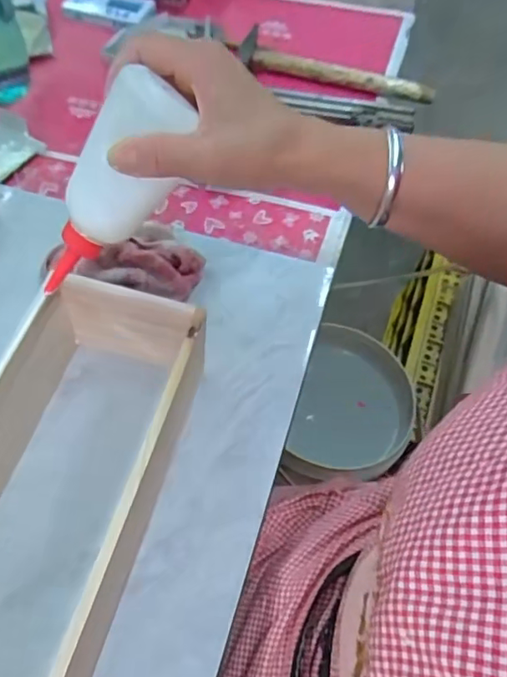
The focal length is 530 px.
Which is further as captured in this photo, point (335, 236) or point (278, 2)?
point (278, 2)

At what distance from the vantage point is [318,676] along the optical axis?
0.312 metres

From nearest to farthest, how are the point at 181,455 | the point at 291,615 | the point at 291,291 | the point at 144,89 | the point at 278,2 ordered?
1. the point at 144,89
2. the point at 291,615
3. the point at 181,455
4. the point at 291,291
5. the point at 278,2

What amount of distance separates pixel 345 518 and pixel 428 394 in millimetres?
567

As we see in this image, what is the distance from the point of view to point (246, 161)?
0.339 meters

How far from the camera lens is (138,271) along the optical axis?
0.491 m

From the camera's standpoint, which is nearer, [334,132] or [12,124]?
[334,132]

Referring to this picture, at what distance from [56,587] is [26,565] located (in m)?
0.028

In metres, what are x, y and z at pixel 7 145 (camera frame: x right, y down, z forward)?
(-0.299, -0.228, 0.639)

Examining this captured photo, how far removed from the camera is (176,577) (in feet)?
1.177

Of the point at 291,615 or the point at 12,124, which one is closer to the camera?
the point at 291,615

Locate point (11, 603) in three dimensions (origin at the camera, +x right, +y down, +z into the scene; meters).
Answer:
(-0.172, 0.188, 0.335)

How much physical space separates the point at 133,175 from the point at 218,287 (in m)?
0.194

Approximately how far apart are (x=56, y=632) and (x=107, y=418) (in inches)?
6.61

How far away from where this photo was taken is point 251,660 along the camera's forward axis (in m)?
0.357

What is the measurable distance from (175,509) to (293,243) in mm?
307

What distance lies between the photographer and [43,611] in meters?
0.333

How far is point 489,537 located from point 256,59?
0.687 m

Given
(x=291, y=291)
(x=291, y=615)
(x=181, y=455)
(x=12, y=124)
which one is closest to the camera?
(x=291, y=615)

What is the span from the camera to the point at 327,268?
0.548m

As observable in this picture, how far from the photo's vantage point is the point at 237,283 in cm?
52.2

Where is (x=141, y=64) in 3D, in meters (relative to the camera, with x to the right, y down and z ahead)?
(-0.070, -0.161, 0.337)

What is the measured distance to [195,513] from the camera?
0.384 m
